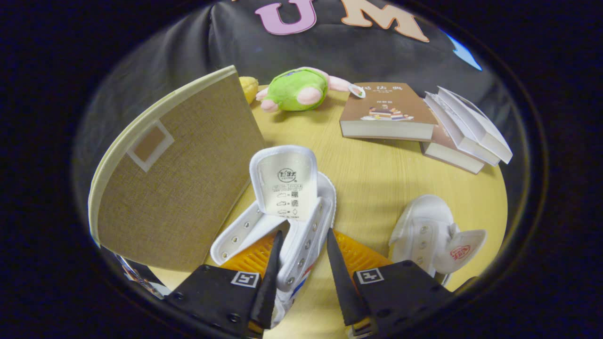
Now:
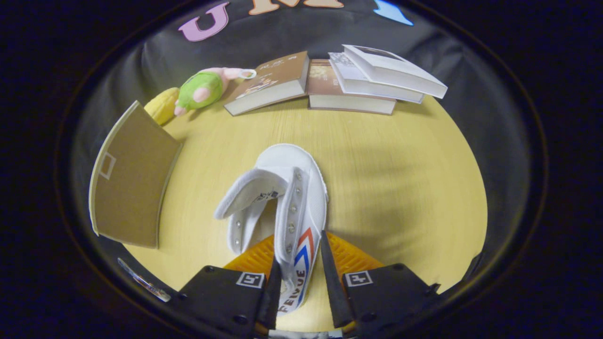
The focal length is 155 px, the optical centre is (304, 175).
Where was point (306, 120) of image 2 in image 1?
[426, 166]
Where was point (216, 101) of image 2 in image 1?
[312, 109]
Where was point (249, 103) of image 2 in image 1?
[372, 130]
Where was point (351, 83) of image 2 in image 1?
[465, 142]
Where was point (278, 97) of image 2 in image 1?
[407, 134]
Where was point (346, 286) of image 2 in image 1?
on the gripper
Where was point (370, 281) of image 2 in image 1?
on the gripper
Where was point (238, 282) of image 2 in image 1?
on the gripper
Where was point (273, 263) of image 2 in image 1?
on the gripper
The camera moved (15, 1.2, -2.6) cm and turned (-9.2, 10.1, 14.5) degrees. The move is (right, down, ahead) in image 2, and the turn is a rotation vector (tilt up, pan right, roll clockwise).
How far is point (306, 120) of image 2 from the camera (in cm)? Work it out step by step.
In image 1: (426, 166)
Lens distortion: too large to triangulate
Depth ≈ 25.1 cm
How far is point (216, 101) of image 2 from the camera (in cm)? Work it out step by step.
In image 1: (312, 109)
Lens distortion: too large to triangulate
Depth ≈ 32.5 cm
